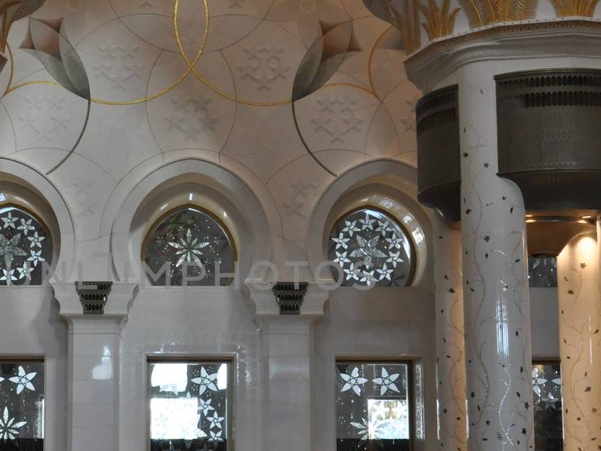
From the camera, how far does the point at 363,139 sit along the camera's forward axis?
15516 mm

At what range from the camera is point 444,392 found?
39.5 ft

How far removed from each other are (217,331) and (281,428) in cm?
146

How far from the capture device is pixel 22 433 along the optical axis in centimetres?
1503

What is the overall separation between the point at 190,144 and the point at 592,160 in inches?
237

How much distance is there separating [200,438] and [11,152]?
14.1 ft

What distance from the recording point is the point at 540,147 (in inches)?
419

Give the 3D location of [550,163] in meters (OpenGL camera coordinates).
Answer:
(2.10, 0.52, -10.60)

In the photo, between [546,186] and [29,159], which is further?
[29,159]

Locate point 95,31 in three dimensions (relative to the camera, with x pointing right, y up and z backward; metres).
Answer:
(-2.58, 2.44, -15.36)

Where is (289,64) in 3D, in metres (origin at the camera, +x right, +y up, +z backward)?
(-0.15, 2.02, -15.57)

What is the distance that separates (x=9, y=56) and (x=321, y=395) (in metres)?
5.73

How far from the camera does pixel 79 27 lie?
15.3m

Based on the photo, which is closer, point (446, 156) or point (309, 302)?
point (446, 156)

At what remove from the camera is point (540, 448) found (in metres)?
16.0

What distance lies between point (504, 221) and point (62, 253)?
620cm

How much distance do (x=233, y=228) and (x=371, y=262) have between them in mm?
1843

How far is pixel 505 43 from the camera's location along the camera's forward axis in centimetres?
1079

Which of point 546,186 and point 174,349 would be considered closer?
point 546,186

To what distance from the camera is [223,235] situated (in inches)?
628

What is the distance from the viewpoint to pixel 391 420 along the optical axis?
1576 cm
